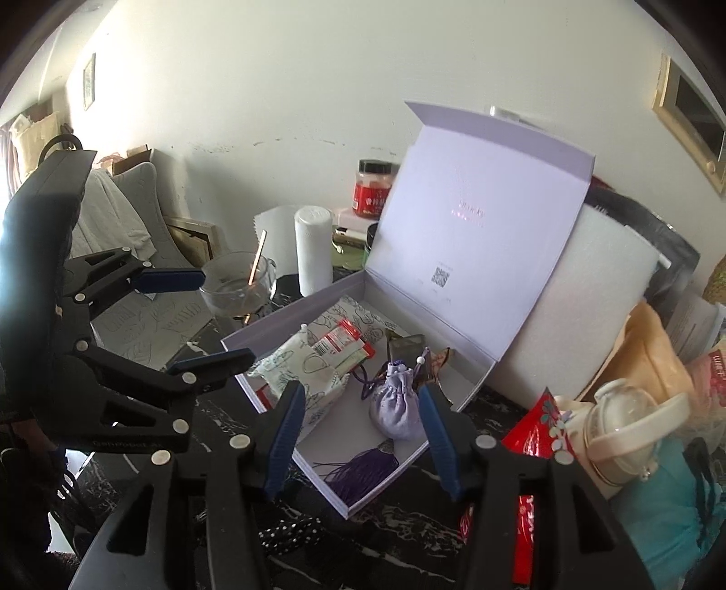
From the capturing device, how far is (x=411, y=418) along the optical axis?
24.4cm

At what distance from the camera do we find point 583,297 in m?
0.22

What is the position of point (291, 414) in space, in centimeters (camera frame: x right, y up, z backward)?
(-2.5, -3.5, -9.2)

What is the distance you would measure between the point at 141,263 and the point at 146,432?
12.4cm

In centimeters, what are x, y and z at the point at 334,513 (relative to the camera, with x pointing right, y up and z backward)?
(-2.6, -19.0, -21.5)

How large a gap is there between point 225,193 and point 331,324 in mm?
641

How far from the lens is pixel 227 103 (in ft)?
1.67

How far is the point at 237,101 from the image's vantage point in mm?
498

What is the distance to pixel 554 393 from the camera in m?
0.27

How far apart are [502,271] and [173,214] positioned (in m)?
1.15

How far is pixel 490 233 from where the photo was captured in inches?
10.82

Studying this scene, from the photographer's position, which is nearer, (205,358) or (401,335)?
(205,358)

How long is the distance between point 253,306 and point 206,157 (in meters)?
0.67

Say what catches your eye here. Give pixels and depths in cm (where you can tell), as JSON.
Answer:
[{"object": "red jar", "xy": [372, 191], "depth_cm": 46.9}, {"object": "clear bottle", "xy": [631, 427]}, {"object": "lilac drawstring pouch", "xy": [395, 409], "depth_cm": 24.8}, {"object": "straw", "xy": [257, 258], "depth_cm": 31.7}, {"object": "open lilac box", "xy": [295, 309], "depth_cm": 34.3}, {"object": "red-and-white packet", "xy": [343, 345], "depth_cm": 30.5}]

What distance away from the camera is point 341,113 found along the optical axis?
0.45 meters

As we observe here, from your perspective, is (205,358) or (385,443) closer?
(205,358)

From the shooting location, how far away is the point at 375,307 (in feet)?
1.36

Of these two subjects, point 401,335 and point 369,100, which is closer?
point 401,335
